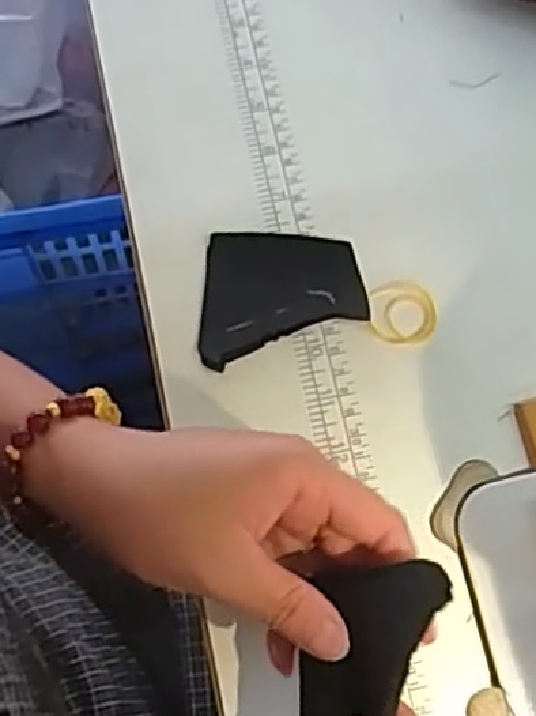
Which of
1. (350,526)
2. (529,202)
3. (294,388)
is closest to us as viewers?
(350,526)

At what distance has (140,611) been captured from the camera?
497 mm

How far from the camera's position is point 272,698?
33.9cm

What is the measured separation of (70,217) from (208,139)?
0.23m

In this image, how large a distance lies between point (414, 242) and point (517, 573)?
0.16 m

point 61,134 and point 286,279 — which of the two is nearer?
point 286,279

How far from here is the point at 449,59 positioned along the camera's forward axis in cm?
45.8

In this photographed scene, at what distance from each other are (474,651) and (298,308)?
0.17 meters

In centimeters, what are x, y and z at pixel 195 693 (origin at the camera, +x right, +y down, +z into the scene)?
(-4.0, 18.2, 46.1)

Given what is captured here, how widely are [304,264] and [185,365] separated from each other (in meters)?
0.07

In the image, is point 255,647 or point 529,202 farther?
point 529,202

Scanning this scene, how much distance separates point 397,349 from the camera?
0.40 m

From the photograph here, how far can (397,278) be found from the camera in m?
0.41

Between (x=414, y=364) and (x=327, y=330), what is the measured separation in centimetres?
4.2

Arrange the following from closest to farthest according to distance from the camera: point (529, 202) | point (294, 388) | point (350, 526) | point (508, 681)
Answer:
point (350, 526) → point (508, 681) → point (294, 388) → point (529, 202)

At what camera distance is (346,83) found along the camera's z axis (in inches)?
17.75

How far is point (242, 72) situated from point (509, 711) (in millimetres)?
327

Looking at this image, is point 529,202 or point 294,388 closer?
point 294,388

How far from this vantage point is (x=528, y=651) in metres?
0.34

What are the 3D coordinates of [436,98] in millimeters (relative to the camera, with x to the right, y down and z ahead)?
(85, -131, 451)

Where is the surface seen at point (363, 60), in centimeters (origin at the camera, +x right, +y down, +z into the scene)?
(4.9, -15.0, 45.5)

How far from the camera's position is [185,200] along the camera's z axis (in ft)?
1.40

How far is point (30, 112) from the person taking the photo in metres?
0.80
